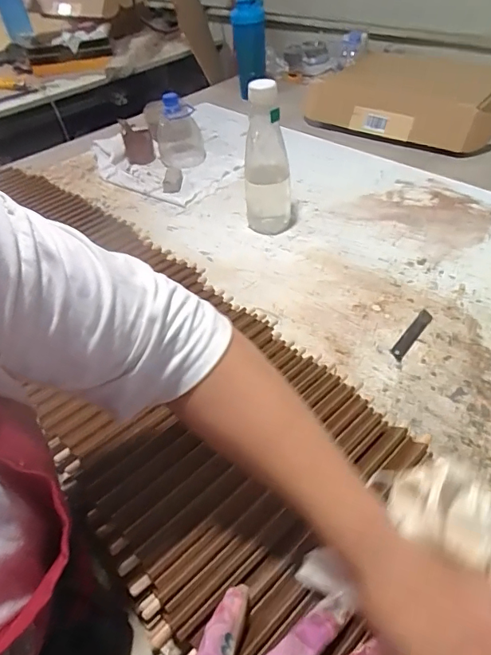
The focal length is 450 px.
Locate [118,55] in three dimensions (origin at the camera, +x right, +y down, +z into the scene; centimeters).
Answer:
(-55.9, -119.7, 196.9)

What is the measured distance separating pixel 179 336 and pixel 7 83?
6.699 feet

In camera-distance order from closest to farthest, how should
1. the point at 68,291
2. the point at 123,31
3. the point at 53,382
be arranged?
the point at 68,291 → the point at 53,382 → the point at 123,31

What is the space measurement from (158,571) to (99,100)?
203.1 cm

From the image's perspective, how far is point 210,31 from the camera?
79.52 inches

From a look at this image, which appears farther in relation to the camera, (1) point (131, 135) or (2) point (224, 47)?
(2) point (224, 47)

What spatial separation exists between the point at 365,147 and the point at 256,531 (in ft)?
2.908

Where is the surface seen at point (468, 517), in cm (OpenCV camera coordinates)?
(16.6, 14.2, 33.4)

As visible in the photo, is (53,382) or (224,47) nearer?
(53,382)

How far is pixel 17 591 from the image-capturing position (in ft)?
0.759

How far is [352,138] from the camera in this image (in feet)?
3.371

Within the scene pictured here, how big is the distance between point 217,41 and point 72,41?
2.098 ft

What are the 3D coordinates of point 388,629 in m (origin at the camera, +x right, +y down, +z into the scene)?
(0.094, 0.198, 0.294)

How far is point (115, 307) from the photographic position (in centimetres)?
27.6

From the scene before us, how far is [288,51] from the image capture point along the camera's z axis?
1435 mm

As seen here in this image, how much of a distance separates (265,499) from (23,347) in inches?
9.45

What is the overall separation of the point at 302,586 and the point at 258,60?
126.9 centimetres

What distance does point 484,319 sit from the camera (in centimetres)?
59.1

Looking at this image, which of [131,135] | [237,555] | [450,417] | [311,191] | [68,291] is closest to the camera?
[68,291]

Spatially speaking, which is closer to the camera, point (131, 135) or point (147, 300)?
point (147, 300)

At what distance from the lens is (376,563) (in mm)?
294

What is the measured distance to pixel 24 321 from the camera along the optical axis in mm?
240

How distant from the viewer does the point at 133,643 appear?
0.366m
